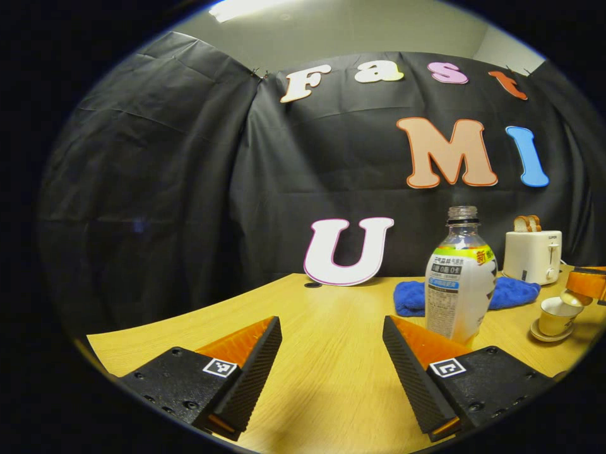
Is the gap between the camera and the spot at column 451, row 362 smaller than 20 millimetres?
No.
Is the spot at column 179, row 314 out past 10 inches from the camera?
Yes.
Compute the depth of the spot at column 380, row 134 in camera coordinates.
70.6 centimetres.
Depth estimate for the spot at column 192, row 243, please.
72.8 centimetres.
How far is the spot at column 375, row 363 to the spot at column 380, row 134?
84.8 centimetres.
